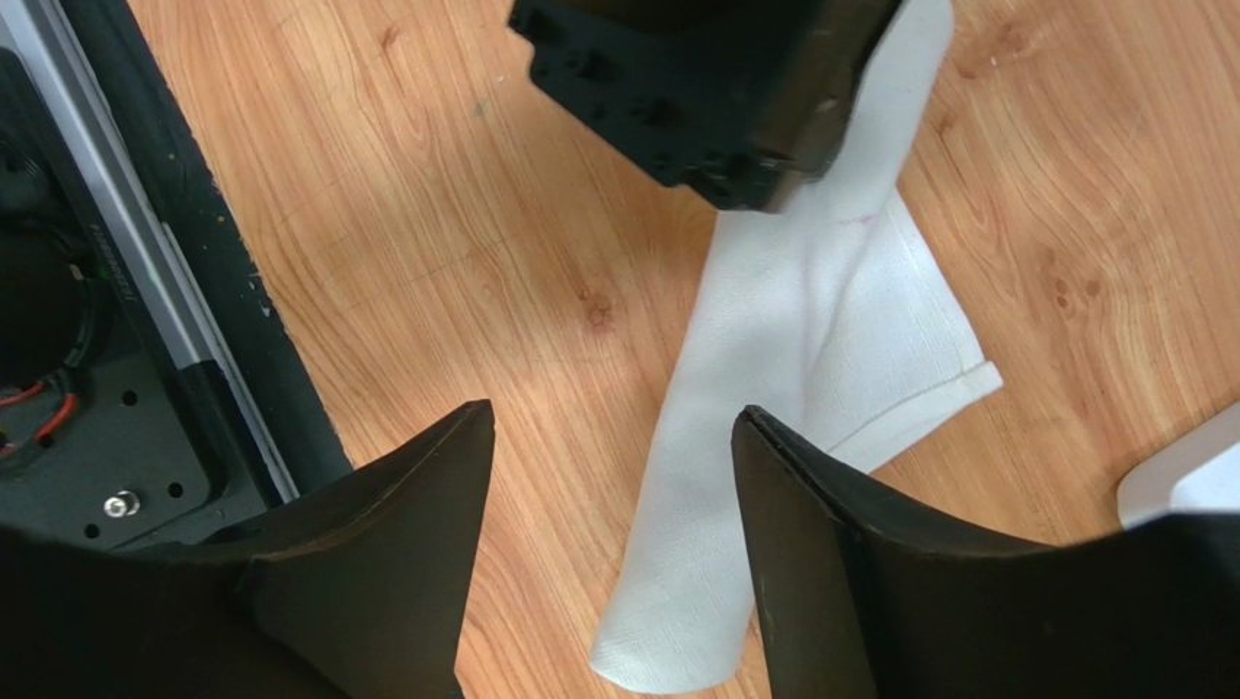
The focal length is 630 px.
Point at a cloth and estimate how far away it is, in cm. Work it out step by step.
Pixel: (833, 341)
Edge pixels: (703, 275), (902, 449)
Size in pixels = sqrt((902 - 703)**2 + (449 - 275)**2) = 264 px
Physical size ~ 9.7 cm
Depth = focal length * physical size / size in pixels = 630 * 9.7 / 264 = 23.1 cm
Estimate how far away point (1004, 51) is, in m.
0.219
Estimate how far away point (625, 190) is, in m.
0.233
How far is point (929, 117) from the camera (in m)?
0.222
